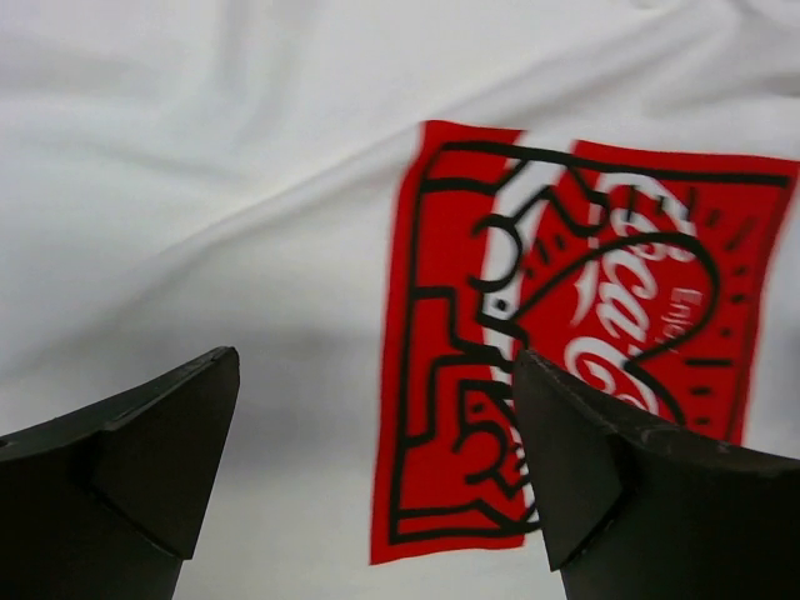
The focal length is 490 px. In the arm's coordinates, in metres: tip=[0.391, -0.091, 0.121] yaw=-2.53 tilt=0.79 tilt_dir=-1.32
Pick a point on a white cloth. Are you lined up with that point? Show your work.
White cloth: at (206, 155)
Where the gripper would land, going straight down: (310, 306)
Gap right in the image ≈ -0.047 m
Gap up in the image ≈ 0.073 m
Image right, in the arm's axes = (cos(yaw), sin(yaw)) = (cos(-2.53), sin(-2.53)) = (-0.819, -0.574)
Image up, in the arm's axes = (-sin(yaw), cos(yaw)) = (0.574, -0.819)
Move = gap right * image right + gap up * image up = -0.047 * (-0.819, -0.574) + 0.073 * (0.574, -0.819) = (0.080, -0.033) m
Goal = tip + move = (0.391, -0.091) + (0.080, -0.033) = (0.471, -0.124) m
Distance to move = sqrt(0.080^2 + (-0.033)^2) = 0.087 m
Lined up (within 0.02 m)? 0.087 >= 0.02, so no
